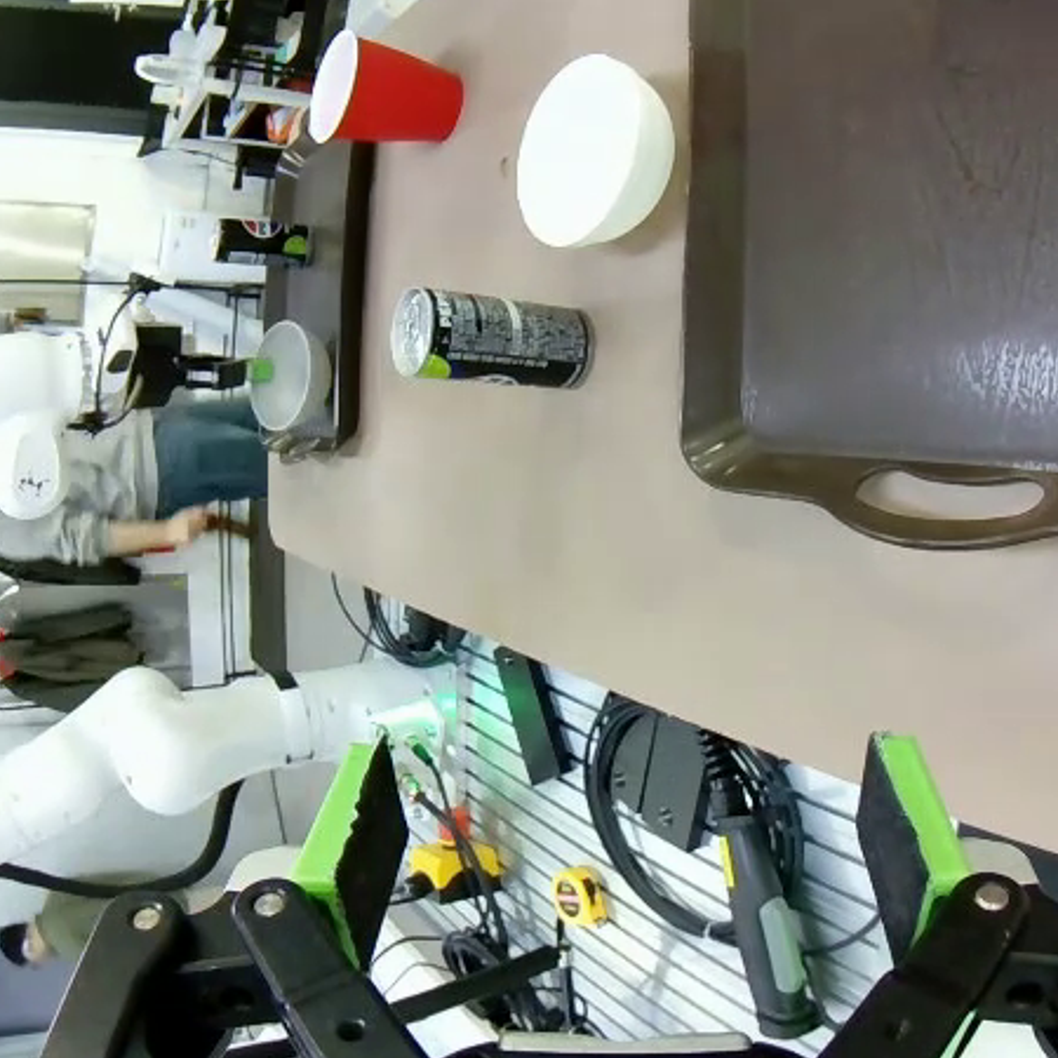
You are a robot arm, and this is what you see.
Query: Tell me the distance from the viewpoint to the cup seen at 379,90.
Result: Around 0.582 m.
Query: Which one is less deep in the scene, the bowl seen at 598,135 or the tray seen at 990,252?
Result: The tray.
Query: Measured side to side, is the black-grey can seen at 447,335 larger than 0.069 m? Yes or no?
Result: No.
Query: what length is the black-grey can seen at 447,335
Result: Around 0.119 m.
